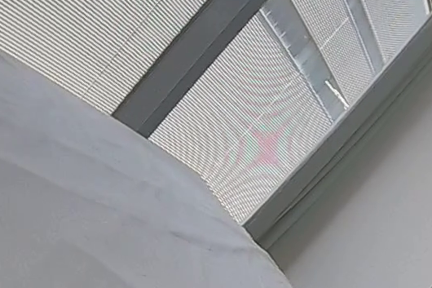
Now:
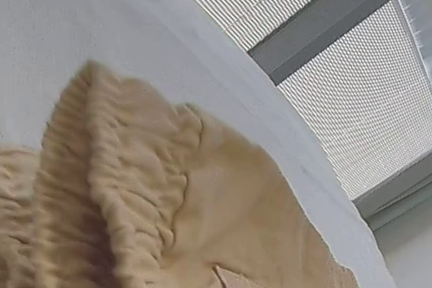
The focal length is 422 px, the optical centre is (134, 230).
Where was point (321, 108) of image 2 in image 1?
[206, 130]
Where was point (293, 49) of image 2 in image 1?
[170, 82]
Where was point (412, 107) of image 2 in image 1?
[295, 102]
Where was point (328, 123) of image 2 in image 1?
[217, 142]
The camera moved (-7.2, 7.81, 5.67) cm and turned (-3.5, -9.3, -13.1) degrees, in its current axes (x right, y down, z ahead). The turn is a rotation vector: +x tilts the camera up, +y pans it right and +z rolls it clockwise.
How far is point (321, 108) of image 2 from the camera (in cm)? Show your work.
Match in image 1: (206, 130)
Lens distortion: too large to triangulate
Depth: about 152.1 cm
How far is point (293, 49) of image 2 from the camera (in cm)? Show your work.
Match in image 1: (170, 82)
Lens distortion: too large to triangulate
Depth: about 131.6 cm
